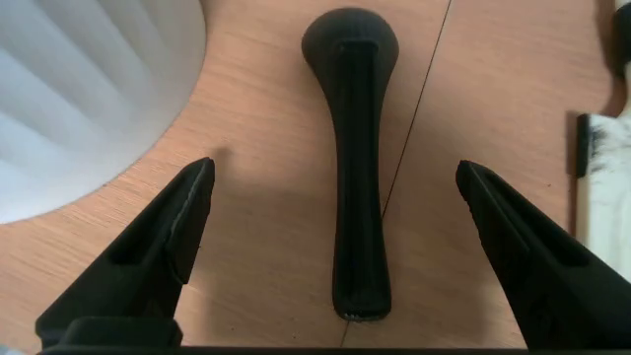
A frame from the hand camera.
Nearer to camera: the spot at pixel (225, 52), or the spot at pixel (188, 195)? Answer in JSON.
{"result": "spot at pixel (188, 195)"}

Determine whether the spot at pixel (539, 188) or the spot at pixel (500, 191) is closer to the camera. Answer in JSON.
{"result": "spot at pixel (500, 191)"}

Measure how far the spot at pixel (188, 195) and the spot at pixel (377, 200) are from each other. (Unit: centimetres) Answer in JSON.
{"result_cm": 7.7}

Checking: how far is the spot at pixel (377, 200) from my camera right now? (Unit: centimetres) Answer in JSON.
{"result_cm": 14.0}

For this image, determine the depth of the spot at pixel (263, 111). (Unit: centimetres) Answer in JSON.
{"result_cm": 16.1}

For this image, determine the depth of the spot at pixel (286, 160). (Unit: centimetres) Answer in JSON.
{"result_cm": 15.5}

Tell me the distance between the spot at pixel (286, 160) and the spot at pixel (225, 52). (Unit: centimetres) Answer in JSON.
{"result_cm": 6.8}

